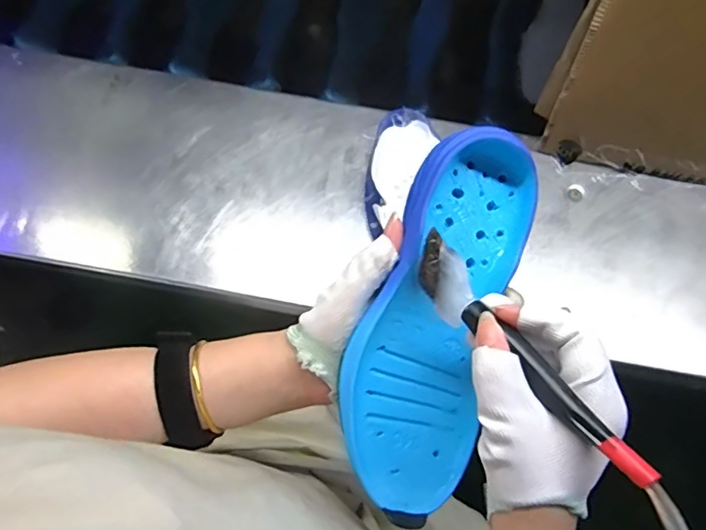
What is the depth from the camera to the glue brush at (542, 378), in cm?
27.9
